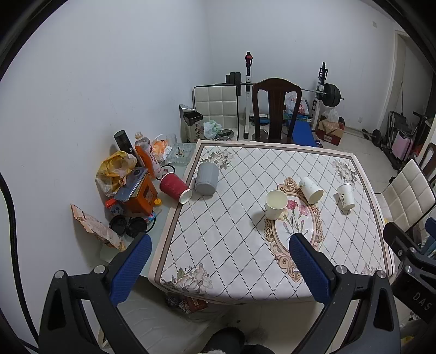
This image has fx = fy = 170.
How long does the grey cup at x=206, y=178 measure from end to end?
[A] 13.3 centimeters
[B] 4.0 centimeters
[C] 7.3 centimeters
A
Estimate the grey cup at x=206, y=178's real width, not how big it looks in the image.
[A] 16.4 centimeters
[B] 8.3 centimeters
B
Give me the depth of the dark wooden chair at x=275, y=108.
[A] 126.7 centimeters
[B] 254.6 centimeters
A
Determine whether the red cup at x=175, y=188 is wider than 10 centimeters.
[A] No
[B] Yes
A
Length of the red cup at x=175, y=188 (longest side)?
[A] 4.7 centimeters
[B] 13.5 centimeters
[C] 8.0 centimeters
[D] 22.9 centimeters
B
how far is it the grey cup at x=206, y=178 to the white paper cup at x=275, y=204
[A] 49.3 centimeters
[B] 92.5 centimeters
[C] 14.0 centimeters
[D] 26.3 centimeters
D
